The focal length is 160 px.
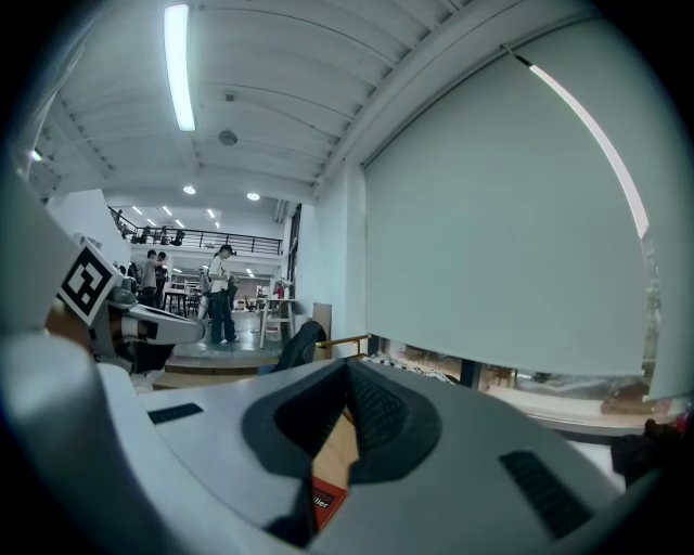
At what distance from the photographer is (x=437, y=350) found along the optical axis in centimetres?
82.1

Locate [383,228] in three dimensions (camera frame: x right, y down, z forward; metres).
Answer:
(0.263, -0.426, 1.319)

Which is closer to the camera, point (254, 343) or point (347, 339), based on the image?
point (347, 339)

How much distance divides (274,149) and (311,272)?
1773 mm

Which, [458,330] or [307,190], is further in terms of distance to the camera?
[307,190]

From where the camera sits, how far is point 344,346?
1422 millimetres

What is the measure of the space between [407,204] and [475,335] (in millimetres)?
943

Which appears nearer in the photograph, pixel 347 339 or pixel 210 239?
pixel 347 339

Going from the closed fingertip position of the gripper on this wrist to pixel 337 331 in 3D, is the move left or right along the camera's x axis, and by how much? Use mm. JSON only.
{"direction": "left", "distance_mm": 126}

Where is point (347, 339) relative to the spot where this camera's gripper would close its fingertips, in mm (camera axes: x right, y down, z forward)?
(-22, 350, 933)

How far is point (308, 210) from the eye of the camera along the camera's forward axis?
2982 mm

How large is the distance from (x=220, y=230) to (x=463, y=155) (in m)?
7.313

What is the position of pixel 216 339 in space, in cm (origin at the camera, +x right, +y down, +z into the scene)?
(-214.6, 96.5, 205.9)

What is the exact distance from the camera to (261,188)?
6.824ft

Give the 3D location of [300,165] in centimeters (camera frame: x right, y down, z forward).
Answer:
(-72.5, -161.8, 199.1)

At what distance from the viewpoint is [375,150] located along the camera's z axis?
1.447m

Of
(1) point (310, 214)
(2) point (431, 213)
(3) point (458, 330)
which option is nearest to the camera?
(3) point (458, 330)

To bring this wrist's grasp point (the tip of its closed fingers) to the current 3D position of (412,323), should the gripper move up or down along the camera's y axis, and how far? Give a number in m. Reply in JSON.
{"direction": "down", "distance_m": 0.235}

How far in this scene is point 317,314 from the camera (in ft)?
6.714

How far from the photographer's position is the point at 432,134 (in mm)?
862

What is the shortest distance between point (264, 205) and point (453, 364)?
696.5 centimetres

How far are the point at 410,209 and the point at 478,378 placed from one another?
3.769 feet

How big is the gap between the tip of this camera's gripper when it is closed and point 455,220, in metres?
0.952

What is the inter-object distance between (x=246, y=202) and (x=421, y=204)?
6.431 meters

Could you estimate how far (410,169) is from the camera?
105.9 cm

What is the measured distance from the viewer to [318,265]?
84.93 inches

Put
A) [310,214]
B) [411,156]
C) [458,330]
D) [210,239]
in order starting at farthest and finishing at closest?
[210,239]
[310,214]
[411,156]
[458,330]
